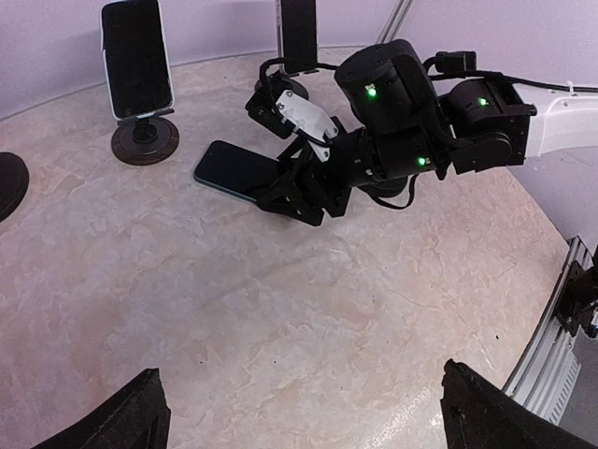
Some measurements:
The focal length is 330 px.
What's the left-right and up-down distance between where the gripper is pointing and the phone at pixel column 134, row 49? Use millimeters. Count left and up as positive. [188, 132]
left or right to line up w/ the stand at pixel column 142, row 140? left
How big a vertical shift, in the gripper's own frame, aims the gripper at the stand at pixel column 142, row 140? Use millimeters. Use signs: + is up. 16
Report the distance the phone at pixel column 134, row 49 lies ahead of the fingertips along the gripper's heading. Use millimeters. 300
Teleop check — nudging the hand 220 millimetres forward, would it still be short of the stand at pixel column 142, row 140? True or false? true
